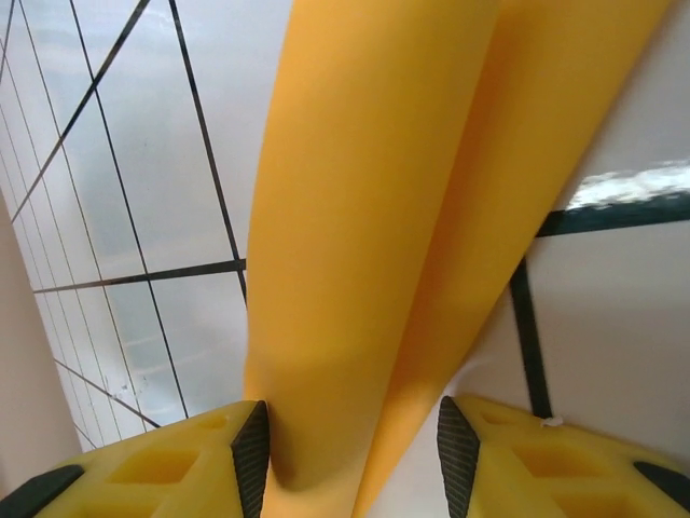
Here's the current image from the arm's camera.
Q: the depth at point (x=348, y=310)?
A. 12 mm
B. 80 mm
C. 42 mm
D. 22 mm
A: B
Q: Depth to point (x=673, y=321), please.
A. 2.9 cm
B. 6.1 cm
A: B
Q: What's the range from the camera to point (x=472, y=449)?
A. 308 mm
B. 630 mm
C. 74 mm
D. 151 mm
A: C
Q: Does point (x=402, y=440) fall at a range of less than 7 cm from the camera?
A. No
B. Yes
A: A
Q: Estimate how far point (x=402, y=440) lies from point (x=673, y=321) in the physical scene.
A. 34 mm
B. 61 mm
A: B
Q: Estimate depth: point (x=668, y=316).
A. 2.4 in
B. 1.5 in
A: A
